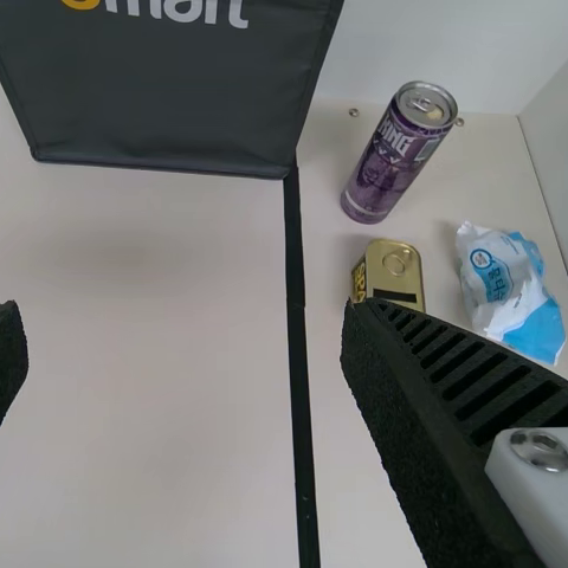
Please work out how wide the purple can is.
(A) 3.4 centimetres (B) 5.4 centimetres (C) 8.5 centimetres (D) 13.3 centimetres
(B) 5.4 centimetres
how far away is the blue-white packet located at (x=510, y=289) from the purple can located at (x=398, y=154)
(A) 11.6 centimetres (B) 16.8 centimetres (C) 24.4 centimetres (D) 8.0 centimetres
(B) 16.8 centimetres
